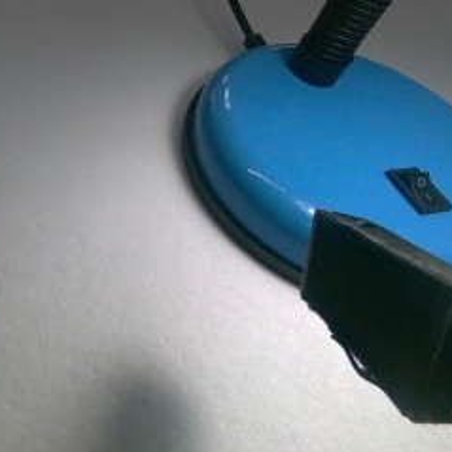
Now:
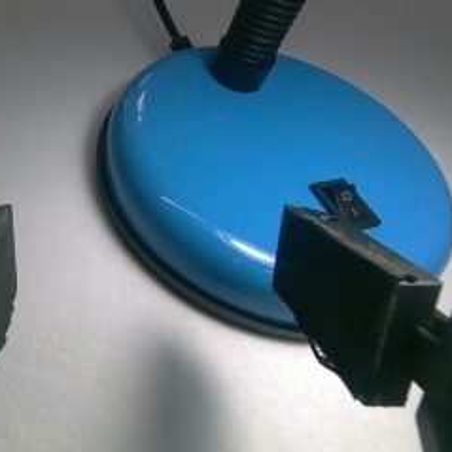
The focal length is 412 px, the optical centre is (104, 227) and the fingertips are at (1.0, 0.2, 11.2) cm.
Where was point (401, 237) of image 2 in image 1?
out of view
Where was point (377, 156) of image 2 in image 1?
[448, 149]
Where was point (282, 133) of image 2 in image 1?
[358, 124]
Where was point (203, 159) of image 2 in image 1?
[286, 143]
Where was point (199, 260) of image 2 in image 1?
[281, 226]
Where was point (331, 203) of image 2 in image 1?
[407, 188]
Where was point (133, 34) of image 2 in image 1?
[206, 32]
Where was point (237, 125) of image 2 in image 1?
[316, 115]
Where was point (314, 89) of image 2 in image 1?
[388, 88]
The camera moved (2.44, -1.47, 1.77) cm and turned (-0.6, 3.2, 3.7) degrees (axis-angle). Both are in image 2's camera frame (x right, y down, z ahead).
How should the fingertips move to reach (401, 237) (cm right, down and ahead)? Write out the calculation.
Match in image 1: out of view, so can't triangulate
Depth by eye ≈ 13.4 cm
Right of the camera = (x - centre x) * depth / focal length = (401 - 104) * 13.4 / 412 = 9.7 cm
Down from the camera = (y - centre y) * depth / focal length = (237 - 227) * 13.4 / 412 = 0.3 cm
Offset = (right, down, depth) - fingertips = (9.7, 0.3, 13.4) - (1.0, 0.2, 11.2) = (8.7, 0.1, 2.2) cm
Would the fingertips close on that exact spot? no
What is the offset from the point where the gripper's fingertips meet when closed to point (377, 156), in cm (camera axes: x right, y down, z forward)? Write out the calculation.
Match in image 1: (448, 149)
Lens distortion: small
With the camera's turn undone = (448, 149) rotated by (0.6, -3.2, -3.7) degrees = (406, 128)
Parallax in x = 406 - 377 = 29 px
Pixels from centre = 406 - 104 = 302 px
Depth = (focal length * move right - pixels from centre * move ahead) / parallax = (412 * 2.44 - 302 * 1.77) / 29 = (1005.28 - 534.54) / 29 = 470.74 / 29 = 16.2 cm
Right of the camera ≈ 10.9 cm
Down from the camera ≈ -2.9 cm
Offset = (right, down, depth) - fingertips = (10.9, -2.9, 16.2) - (1.0, 0.2, 11.2) = (9.9, -3.1, 5.0) cm
Would the fingertips close on that exact spot? no
